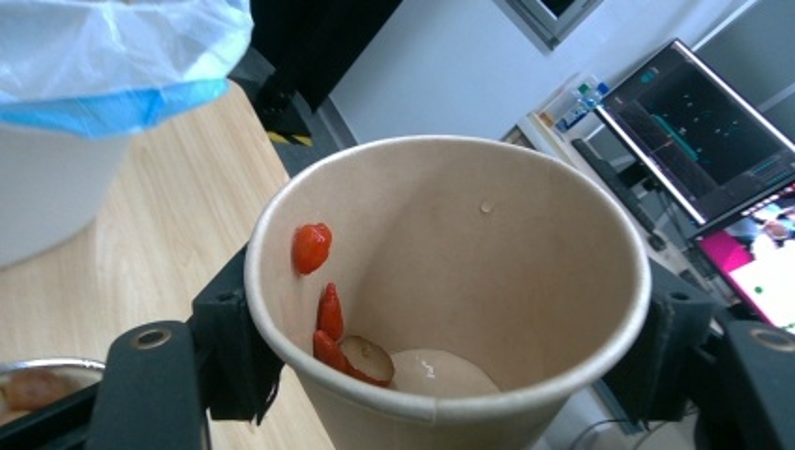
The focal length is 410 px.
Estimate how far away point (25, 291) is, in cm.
30.6
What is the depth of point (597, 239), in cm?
8.3
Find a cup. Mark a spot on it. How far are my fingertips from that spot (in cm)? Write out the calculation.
Where the fingertips would meet: at (428, 248), depth ≈ 11.2 cm
Cup: at (450, 289), depth ≈ 13.6 cm
Forward = object depth - fingertip depth = 13.6 - 11.2 = 2.4 cm
Right of the fingertips ≈ 0.9 cm
Down from the fingertips ≈ 1.5 cm
Straight-line distance = √(forward² + right² + down²) = √(2.4² + 0.9² + 1.5²) = 3.0 cm
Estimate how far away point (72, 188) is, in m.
0.293
